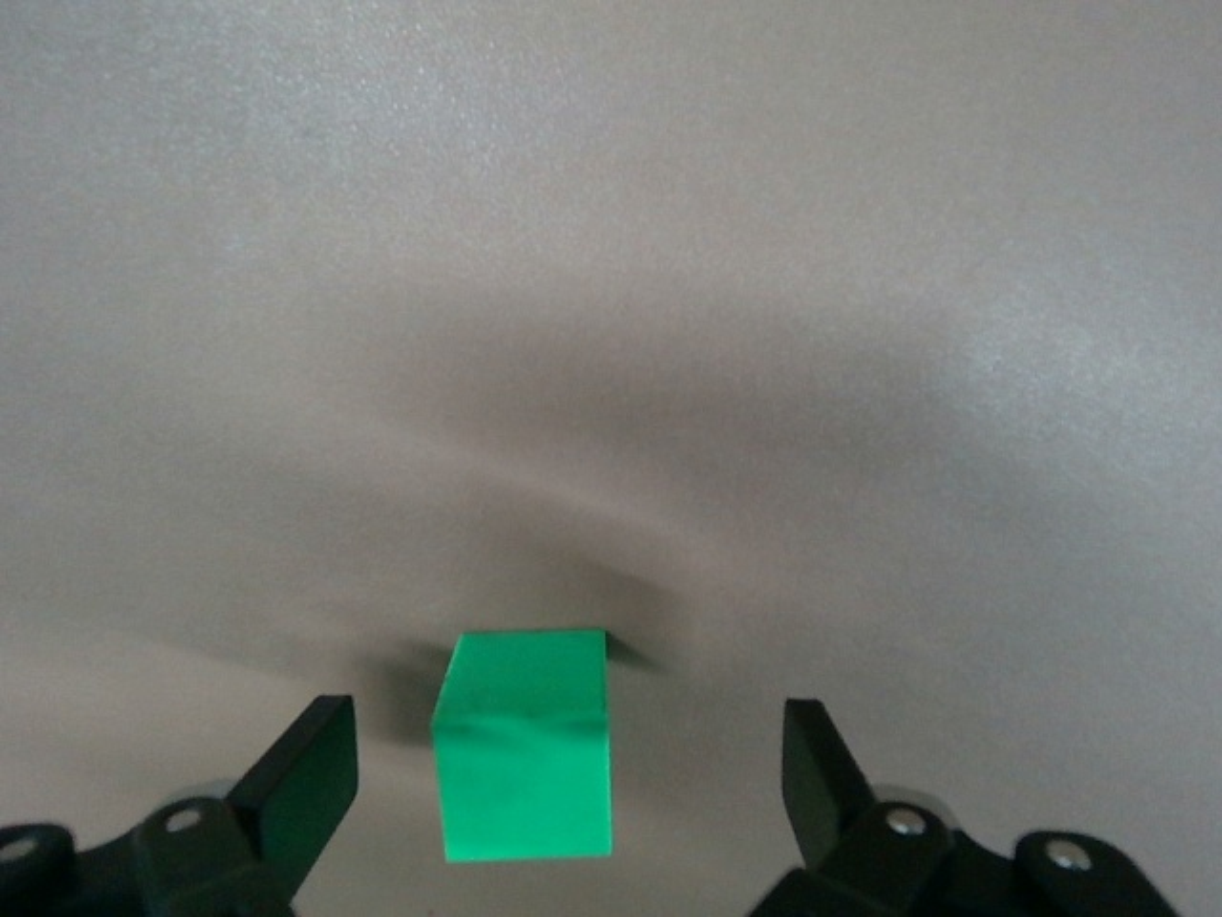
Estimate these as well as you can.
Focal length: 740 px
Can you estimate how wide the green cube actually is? 0.032 meters
